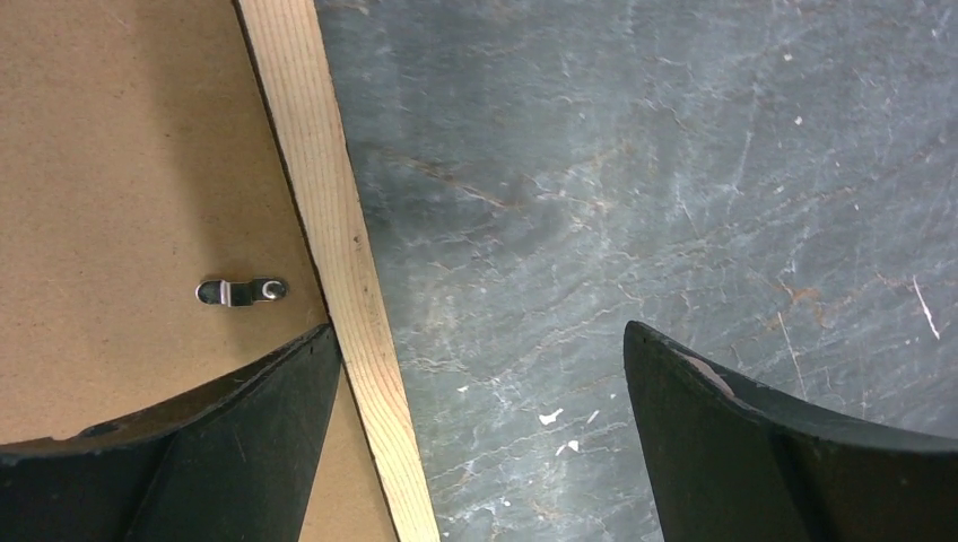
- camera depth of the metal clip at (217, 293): 14 cm
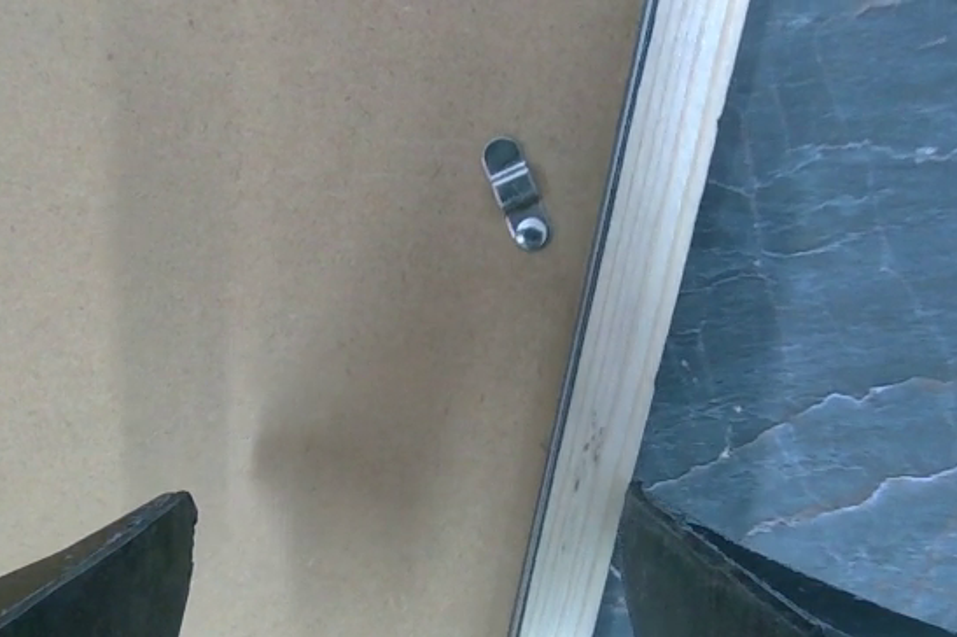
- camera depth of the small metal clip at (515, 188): 16 cm
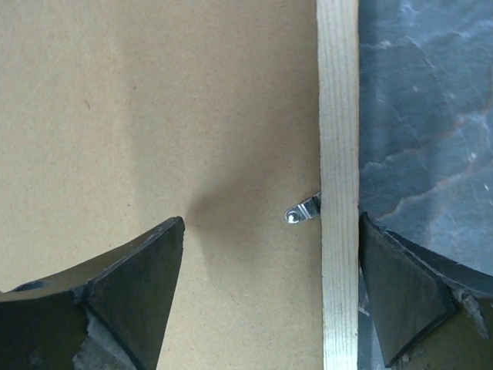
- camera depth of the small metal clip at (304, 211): 15 cm
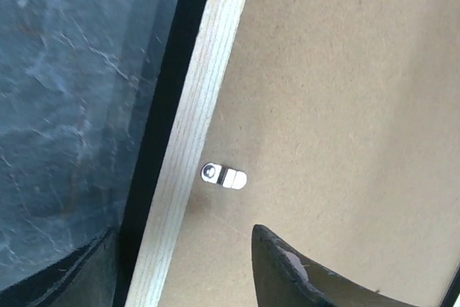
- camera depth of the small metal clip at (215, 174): 17 cm
